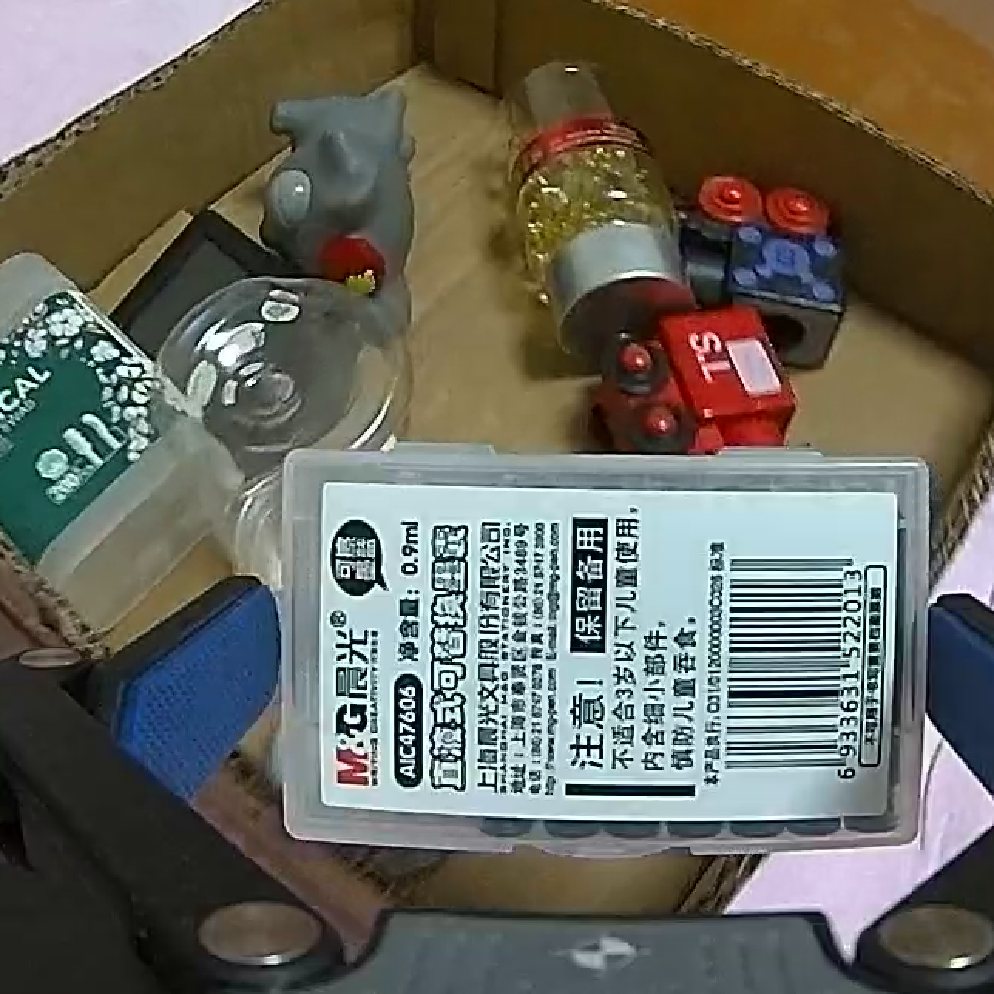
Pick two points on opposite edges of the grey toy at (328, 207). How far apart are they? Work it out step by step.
Actual span ≈ 4.1 cm
Endpoints: (263, 204), (412, 212)
Span in pixels = √((412 − 263)² + (212 − 204)²) = 149 px
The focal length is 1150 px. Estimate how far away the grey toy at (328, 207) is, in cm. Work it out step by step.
Distance from the camera = focal length × actual span ÷ span in pixels = 1150 × 4.1 ÷ 149 = 31.6 cm
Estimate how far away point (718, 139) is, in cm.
35.7
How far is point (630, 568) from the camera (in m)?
0.133
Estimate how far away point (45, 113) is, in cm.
39.1
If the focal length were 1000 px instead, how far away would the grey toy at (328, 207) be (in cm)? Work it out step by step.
Distance from the camera = focal length × actual span ÷ span in pixels = 1000 × 4.1 ÷ 149 = 27.5 cm
